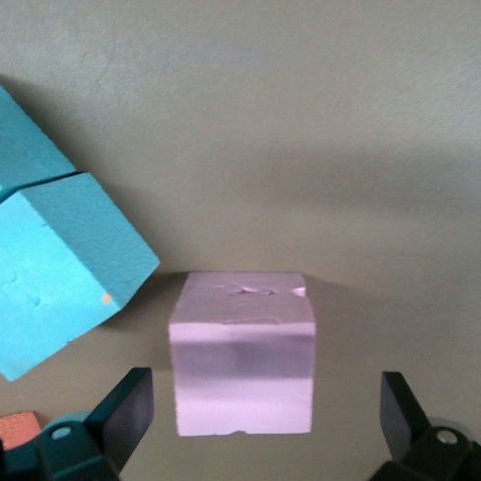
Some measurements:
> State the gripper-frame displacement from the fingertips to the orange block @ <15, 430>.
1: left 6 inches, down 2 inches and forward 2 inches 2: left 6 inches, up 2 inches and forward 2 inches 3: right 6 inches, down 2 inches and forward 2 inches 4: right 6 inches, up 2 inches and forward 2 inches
1
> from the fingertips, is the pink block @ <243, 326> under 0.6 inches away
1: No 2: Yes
1
